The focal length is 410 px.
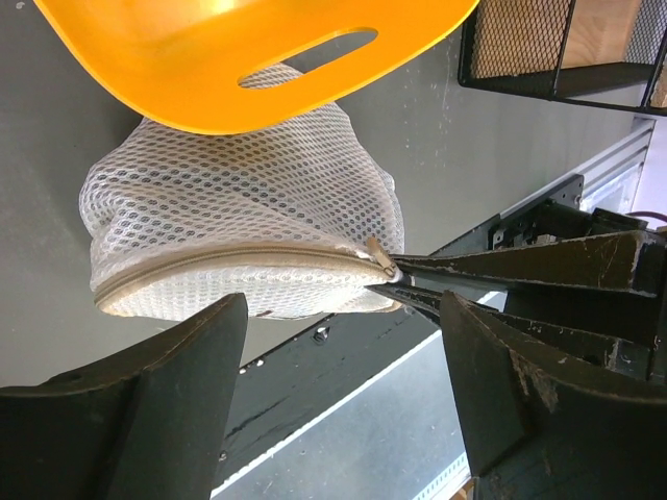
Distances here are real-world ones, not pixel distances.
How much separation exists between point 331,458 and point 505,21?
0.508 meters

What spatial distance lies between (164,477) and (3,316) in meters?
0.226

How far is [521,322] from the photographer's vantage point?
0.524ft

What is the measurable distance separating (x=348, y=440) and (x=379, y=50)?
17.75 inches

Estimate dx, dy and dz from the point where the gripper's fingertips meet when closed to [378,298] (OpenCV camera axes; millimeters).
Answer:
(20, 6, 66)

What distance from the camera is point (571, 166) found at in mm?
566

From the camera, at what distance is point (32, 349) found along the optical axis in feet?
0.839

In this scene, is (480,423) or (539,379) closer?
(539,379)

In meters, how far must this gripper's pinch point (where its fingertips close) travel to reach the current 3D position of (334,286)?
0.047

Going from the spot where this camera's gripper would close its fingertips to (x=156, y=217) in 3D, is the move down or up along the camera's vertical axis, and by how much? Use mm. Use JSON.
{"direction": "up", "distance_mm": 34}

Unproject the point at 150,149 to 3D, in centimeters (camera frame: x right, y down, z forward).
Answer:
(-8.8, -4.7, 18.8)

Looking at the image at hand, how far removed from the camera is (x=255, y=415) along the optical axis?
0.390 metres

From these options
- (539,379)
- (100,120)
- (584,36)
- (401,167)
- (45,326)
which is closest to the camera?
(539,379)

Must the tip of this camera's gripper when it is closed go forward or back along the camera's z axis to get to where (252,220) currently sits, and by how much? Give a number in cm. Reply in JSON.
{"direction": "forward", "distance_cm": 3.3}

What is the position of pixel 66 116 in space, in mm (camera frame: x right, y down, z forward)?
(-148, -73, 219)

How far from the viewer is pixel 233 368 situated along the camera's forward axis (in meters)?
0.133

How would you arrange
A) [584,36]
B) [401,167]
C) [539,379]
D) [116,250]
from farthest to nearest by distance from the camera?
1. [584,36]
2. [401,167]
3. [116,250]
4. [539,379]

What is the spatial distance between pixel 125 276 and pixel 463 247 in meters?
0.396

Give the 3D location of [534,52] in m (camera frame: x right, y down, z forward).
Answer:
(0.192, -0.195, 0.397)

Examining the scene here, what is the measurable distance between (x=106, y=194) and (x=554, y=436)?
0.604 ft

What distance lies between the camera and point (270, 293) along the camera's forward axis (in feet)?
0.633

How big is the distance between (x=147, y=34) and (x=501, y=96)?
1.124 feet

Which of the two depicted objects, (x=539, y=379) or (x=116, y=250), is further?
(x=116, y=250)

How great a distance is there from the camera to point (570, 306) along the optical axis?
169 millimetres

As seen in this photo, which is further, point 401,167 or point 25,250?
point 401,167

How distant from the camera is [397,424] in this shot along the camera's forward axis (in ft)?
1.826

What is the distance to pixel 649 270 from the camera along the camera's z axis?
134 mm
